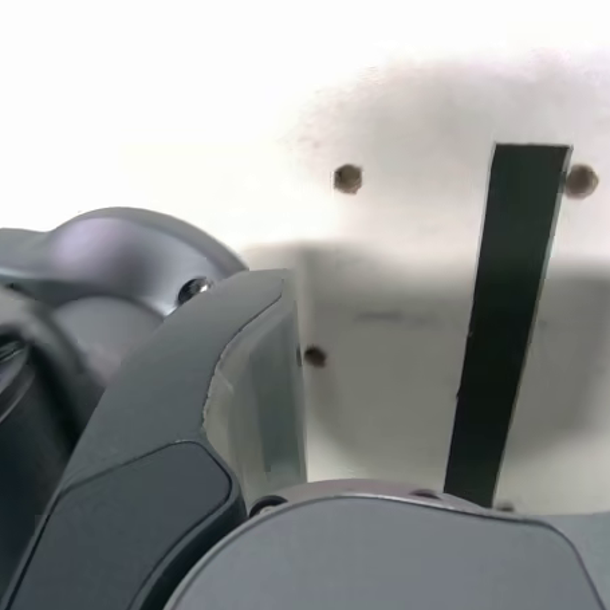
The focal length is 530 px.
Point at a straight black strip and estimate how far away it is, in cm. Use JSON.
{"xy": [512, 307], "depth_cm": 16.8}
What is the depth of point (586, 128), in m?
0.14
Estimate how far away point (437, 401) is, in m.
0.19
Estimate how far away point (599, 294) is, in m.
0.16
